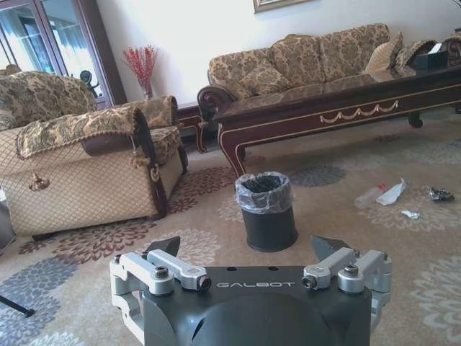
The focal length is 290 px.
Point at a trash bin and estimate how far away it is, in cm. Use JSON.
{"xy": [263, 220], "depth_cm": 113.0}
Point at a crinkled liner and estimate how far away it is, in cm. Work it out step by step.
Position in the image: (276, 201)
Edges: (236, 195), (290, 190)
Apparent size = sqrt((290 - 236)^2 + (195 - 190)^2) = 54 px
Real size: about 21.6 cm
Depth = focal length * real size / apparent size = 290 * 21.6 / 54 = 116.0 cm
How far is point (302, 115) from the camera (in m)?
1.676
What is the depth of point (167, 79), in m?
3.617
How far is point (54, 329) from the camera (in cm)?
99.8
